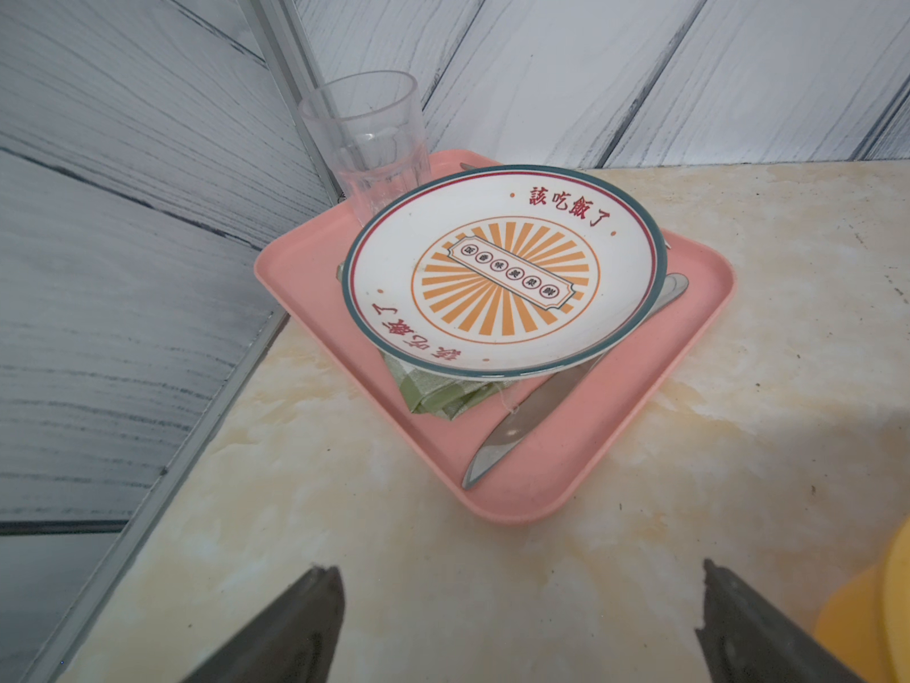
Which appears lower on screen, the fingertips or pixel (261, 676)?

In the image, pixel (261, 676) appears lower than the fingertips.

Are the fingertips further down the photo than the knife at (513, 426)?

Yes.

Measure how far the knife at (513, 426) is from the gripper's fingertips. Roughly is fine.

The gap between the jaw tips and the knife at (513, 426) is about 102 millimeters.

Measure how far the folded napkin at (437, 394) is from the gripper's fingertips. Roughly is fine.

Distance from the claw tips to the folded napkin at (437, 394) is estimated at 105 millimeters.

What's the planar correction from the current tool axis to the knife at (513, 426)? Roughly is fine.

The alignment correction needed for the knife at (513, 426) in the end effector's frame is 7 millimeters right and 32 millimeters down.

